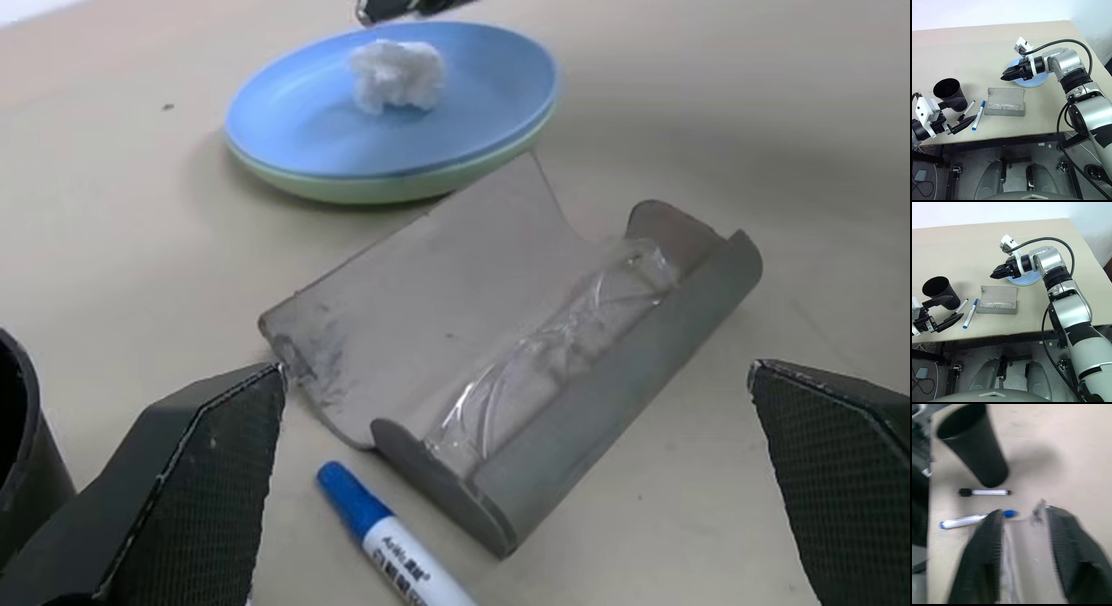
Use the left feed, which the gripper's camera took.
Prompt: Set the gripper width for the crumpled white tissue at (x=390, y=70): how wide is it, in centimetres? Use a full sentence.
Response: A gripper closing on the crumpled white tissue at (x=390, y=70) needs an opening of about 3.7 centimetres.

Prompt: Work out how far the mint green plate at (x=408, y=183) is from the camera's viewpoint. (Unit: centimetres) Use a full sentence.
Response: The range from the camera to the mint green plate at (x=408, y=183) is 33.2 centimetres.

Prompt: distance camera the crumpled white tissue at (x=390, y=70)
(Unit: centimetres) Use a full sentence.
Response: Looking through the camera, the crumpled white tissue at (x=390, y=70) is about 39.3 centimetres away.

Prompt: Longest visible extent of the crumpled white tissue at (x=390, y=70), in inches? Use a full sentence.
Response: The actual length of the crumpled white tissue at (x=390, y=70) is close to 2.1 inches.

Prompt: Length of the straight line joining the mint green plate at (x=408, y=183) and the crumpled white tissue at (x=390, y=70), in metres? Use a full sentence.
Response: Measured in 3D, the distance from the mint green plate at (x=408, y=183) to the crumpled white tissue at (x=390, y=70) is 0.101 metres.

